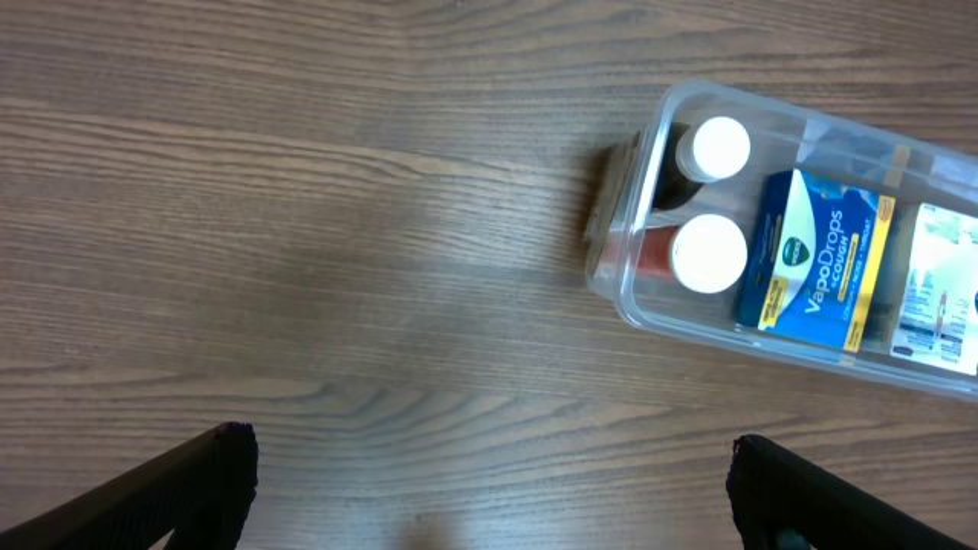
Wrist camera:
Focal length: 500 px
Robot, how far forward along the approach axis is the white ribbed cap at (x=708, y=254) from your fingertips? 12.6 cm
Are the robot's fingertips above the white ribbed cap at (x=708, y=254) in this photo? no
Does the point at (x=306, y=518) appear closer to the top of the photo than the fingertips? no
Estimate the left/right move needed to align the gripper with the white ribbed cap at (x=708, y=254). right 9.4 cm
